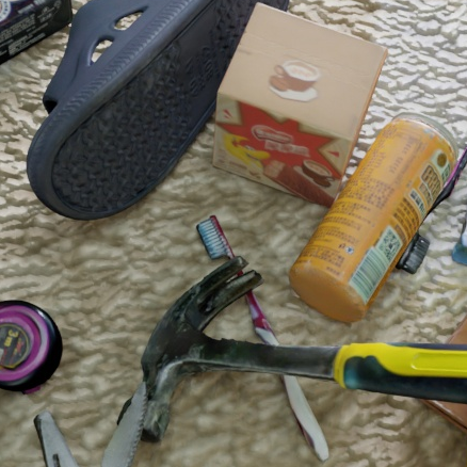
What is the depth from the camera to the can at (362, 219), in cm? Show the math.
Edges: (436, 122), (315, 309)
Physical span parallel to the image plane ~ 15.1 cm
Span in the image = sqrt((436 - 315)**2 + (309 - 122)**2) = 223 px
Focal length ~ 980 px
Distance from the camera = focal length * physical span / span in the image = 980 * 15.1 / 223 = 66.4 cm
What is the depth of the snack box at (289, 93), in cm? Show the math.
Edges: (320, 25), (266, 185)
Physical span parallel to the image plane ~ 11.5 cm
Span in the image = sqrt((320 - 266)**2 + (185 - 25)**2) = 169 px
Distance from the camera = focal length * physical span / span in the image = 980 * 11.5 / 169 = 66.7 cm
